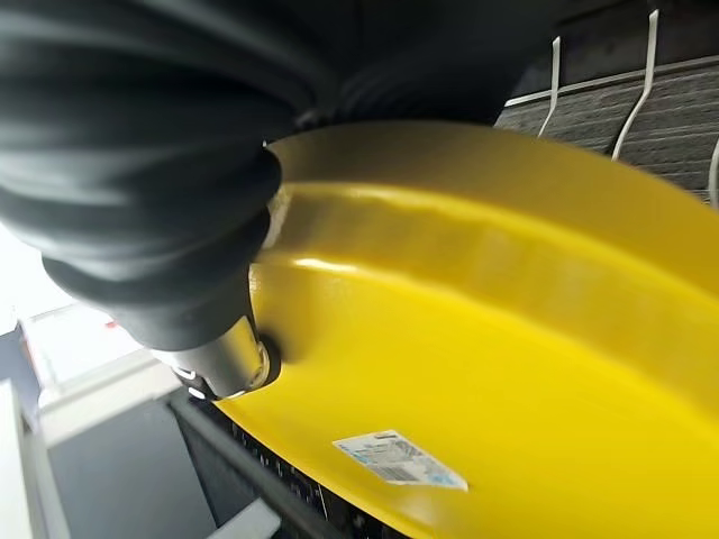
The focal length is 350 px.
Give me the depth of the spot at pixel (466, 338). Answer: 94 mm
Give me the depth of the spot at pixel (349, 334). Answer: 116 mm
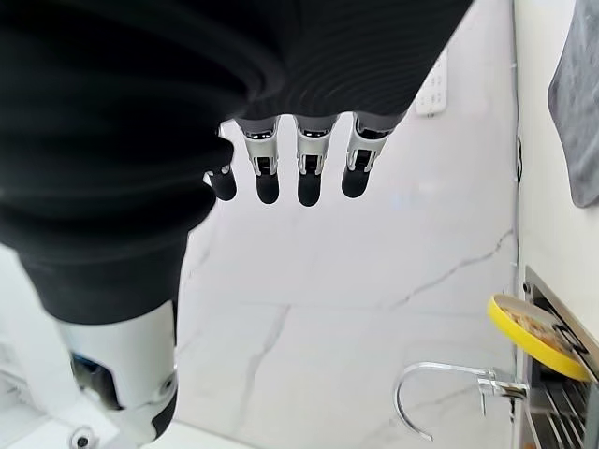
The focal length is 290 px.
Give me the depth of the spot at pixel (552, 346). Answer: 472 mm
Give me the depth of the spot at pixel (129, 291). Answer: 63 mm
